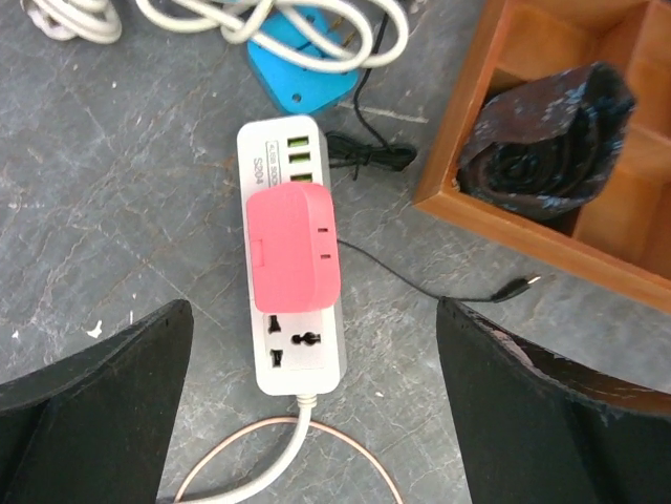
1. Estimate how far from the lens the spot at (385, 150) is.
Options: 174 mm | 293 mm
293 mm
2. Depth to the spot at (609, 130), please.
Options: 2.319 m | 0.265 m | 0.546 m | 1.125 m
0.265 m
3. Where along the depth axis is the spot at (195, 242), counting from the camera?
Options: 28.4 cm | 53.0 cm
28.4 cm
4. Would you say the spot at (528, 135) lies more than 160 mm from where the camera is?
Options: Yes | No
Yes
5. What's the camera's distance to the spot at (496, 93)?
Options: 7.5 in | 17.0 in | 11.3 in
11.3 in
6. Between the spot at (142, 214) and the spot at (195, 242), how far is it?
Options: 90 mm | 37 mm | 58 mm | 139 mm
37 mm
